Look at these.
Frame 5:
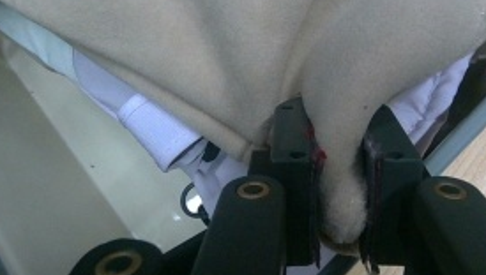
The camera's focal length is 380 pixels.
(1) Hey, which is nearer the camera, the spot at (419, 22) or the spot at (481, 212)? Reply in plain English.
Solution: Between the spot at (419, 22) and the spot at (481, 212), the one more in the foreground is the spot at (481, 212).
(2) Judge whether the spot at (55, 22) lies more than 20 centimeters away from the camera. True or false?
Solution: false
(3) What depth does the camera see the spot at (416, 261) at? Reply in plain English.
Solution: The photo places the spot at (416, 261) at a depth of 7.2 centimeters.
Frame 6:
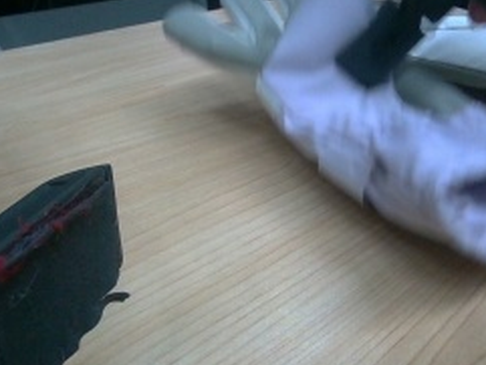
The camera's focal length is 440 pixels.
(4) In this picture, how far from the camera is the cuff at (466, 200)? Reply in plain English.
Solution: Looking through the camera, the cuff at (466, 200) is about 16.0 centimeters away.
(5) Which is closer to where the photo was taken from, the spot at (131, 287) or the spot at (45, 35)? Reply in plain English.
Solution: Of the spot at (131, 287) and the spot at (45, 35), nearest the camera position is the spot at (131, 287).
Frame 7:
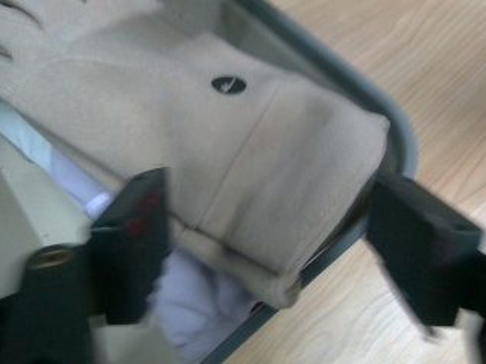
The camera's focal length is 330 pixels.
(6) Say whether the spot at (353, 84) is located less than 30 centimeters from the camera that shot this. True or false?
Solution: true
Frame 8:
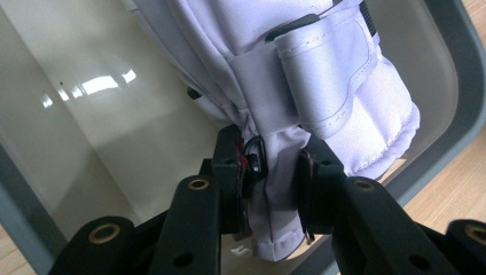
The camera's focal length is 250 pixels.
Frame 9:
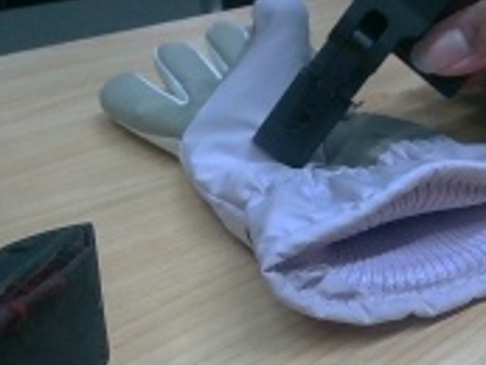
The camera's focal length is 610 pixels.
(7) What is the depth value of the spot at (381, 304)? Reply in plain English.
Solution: The range from the camera to the spot at (381, 304) is 18.1 centimeters.
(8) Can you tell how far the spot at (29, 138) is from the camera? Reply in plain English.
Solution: From the viewpoint of this photo, the spot at (29, 138) is 35.1 centimeters away.
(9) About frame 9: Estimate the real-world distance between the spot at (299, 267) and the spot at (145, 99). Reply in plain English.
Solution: Taking depth into account, the spot at (299, 267) and the spot at (145, 99) are 16.4 centimeters apart.
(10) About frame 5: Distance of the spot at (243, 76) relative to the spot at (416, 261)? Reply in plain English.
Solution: Between the spot at (416, 261) and the spot at (243, 76), the distance is 6.4 centimeters.
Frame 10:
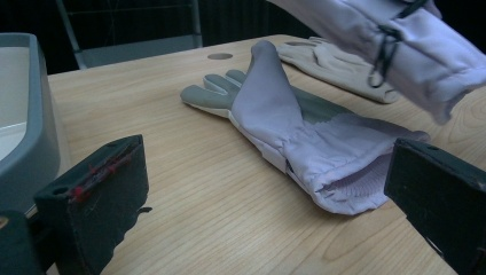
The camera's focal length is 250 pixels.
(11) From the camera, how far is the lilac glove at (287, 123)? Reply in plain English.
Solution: The distance between the lens and the lilac glove at (287, 123) is 21.1 centimeters.
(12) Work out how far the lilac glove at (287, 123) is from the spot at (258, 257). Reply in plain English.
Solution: The direct distance between the lilac glove at (287, 123) and the spot at (258, 257) works out to 11.1 centimeters.
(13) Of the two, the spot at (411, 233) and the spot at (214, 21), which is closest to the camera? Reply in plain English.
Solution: Of the spot at (214, 21) and the spot at (411, 233), the one nearer the lens is the spot at (411, 233).
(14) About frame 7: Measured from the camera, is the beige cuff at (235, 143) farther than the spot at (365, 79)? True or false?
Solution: false
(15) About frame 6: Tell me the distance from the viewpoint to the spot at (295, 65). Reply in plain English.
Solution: As far as I can tell, the spot at (295, 65) is 22.7 centimeters from the camera.
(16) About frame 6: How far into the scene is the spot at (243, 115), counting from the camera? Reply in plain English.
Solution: The spot at (243, 115) has a depth from the camera of 30.2 centimeters.
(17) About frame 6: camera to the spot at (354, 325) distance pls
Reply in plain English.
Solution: Measured from the camera, the spot at (354, 325) is 15.4 centimeters away.
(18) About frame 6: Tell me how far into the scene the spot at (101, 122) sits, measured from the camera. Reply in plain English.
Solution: From where the picture was taken, the spot at (101, 122) is about 30.7 centimeters away.
